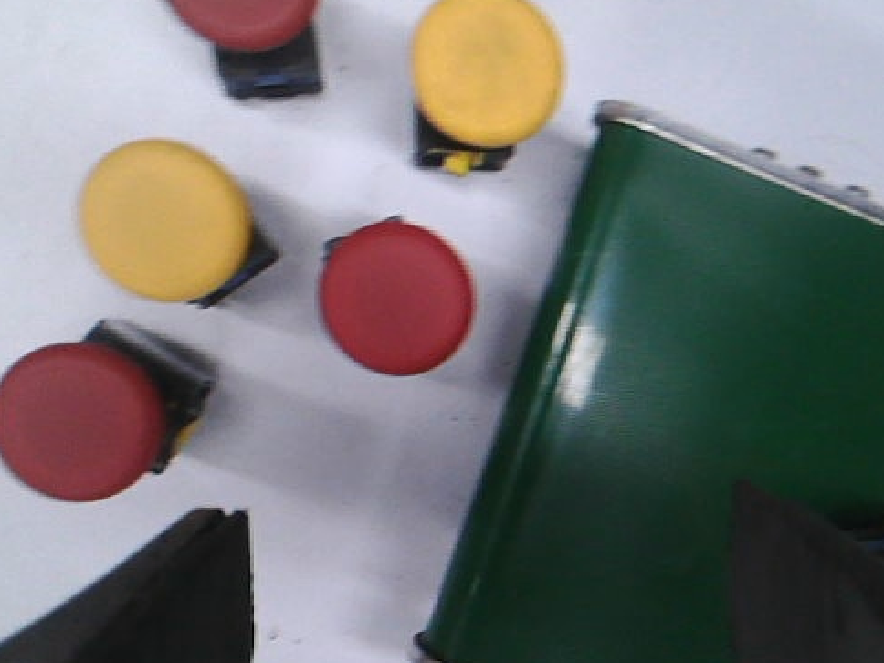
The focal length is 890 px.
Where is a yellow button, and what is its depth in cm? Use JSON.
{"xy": [165, 212], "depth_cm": 20.9}
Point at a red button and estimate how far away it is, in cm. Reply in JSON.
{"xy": [79, 422], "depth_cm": 21.0}
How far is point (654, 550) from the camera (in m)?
0.24
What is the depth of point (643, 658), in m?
0.24
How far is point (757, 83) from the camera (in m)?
0.30
